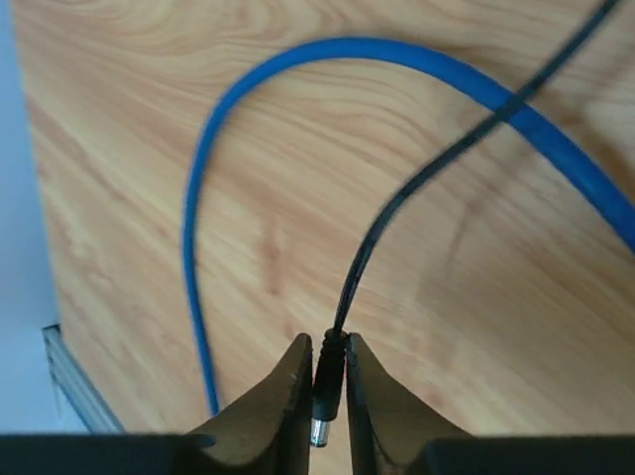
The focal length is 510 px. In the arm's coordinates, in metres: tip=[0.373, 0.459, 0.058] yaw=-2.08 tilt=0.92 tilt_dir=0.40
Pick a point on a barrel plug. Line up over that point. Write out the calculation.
Barrel plug: at (324, 390)
Going straight down, the gripper lands at: (409, 310)
Offset right in the image ≈ 0.010 m, ignoring height (the point only appears left of the landing spot because of the viewpoint)
Offset up in the image ≈ -0.006 m
Image right, in the arm's axes = (cos(yaw), sin(yaw)) = (cos(-2.08), sin(-2.08)) = (-0.487, -0.873)
Image up, in the arm's axes = (-sin(yaw), cos(yaw)) = (0.873, -0.487)
Move = offset right · image right + offset up · image up = 0.010 · (-0.487, -0.873) + (-0.006) · (0.873, -0.487) = (-0.010, -0.006) m
Goal = tip + move = (0.373, 0.459) + (-0.010, -0.006) = (0.363, 0.453) m
Length of the move = √((-0.010)² + (-0.006)²) = 0.012 m
Lined up to begin with (within 0.02 m)? 0.012 < 0.02, so yes
